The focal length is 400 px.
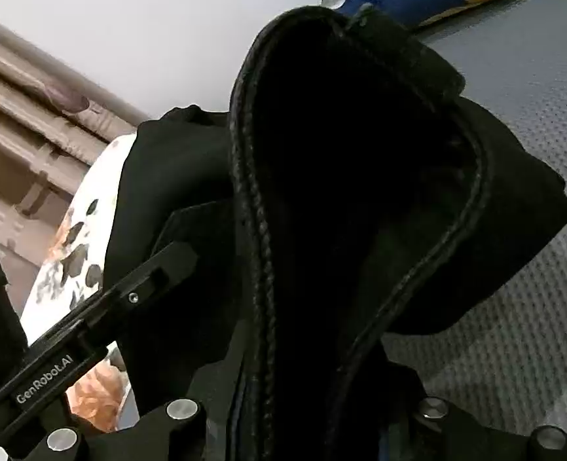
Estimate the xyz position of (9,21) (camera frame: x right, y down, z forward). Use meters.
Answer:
(-0.798, -0.596, 0.846)

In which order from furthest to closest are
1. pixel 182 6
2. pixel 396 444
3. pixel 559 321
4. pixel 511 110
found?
1. pixel 182 6
2. pixel 511 110
3. pixel 559 321
4. pixel 396 444

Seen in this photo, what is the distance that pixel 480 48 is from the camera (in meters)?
0.264

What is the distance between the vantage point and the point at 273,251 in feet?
0.250

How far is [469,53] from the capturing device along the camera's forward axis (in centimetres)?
27.3

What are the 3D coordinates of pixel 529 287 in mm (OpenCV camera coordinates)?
(109, 26, 154)

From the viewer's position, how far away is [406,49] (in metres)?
0.083

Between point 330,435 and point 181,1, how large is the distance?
2.517ft

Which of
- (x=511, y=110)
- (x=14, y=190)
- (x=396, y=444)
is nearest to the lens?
(x=396, y=444)

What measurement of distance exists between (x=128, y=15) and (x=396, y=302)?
2.851 feet

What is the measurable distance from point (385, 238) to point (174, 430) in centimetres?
6.1

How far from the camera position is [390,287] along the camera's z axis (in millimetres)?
77

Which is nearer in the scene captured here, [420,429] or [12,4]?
[420,429]

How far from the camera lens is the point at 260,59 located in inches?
2.97

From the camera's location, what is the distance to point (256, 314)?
0.076m

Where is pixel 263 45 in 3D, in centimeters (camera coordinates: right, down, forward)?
(-0.4, -3.7, 7.6)

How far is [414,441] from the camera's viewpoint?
0.073m

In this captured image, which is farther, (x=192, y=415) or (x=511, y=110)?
(x=511, y=110)

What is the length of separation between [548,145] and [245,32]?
0.625 metres

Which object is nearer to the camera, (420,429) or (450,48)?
(420,429)

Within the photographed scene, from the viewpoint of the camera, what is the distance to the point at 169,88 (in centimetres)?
91.2

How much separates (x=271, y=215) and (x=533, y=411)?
0.435 feet

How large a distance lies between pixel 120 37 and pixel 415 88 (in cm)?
90.9
